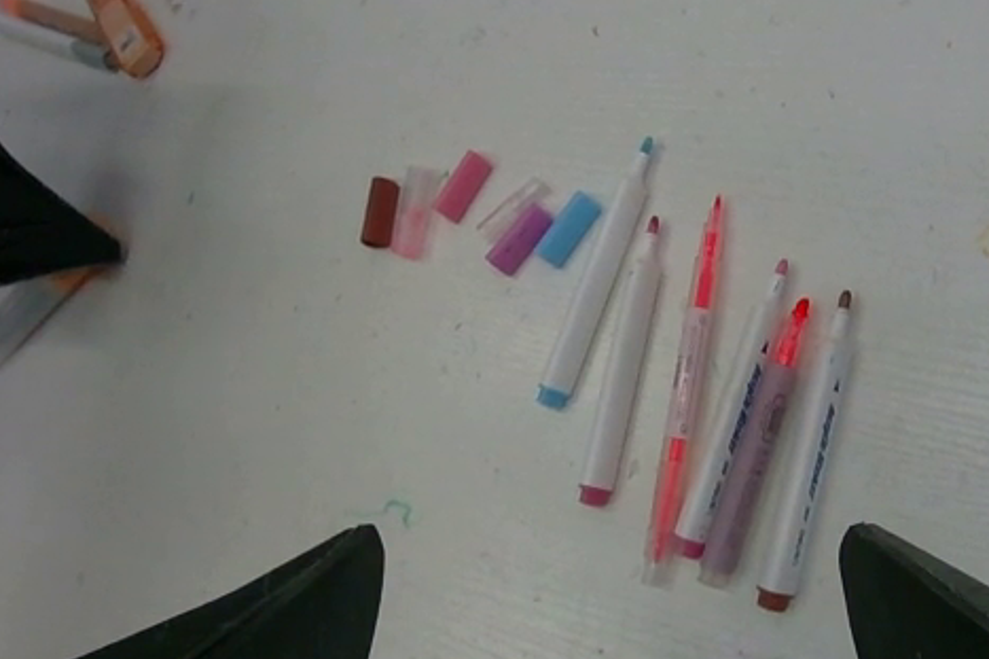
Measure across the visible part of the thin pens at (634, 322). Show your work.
Real size: about 11.2 cm
Endpoints: (593, 506), (658, 218)
Size in the image = sqrt((658 - 593)^2 + (506 - 218)^2) = 295 px
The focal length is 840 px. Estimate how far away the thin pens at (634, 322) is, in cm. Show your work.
Distance = focal length * real size / size in the image = 840 * 11.2 / 295 = 31.9 cm
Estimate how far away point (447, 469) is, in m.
0.344
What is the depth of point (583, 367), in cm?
32.6
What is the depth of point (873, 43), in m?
0.303
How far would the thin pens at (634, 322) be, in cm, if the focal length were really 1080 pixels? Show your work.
Distance = focal length * real size / size in the image = 1080 * 11.2 / 295 = 41.0 cm
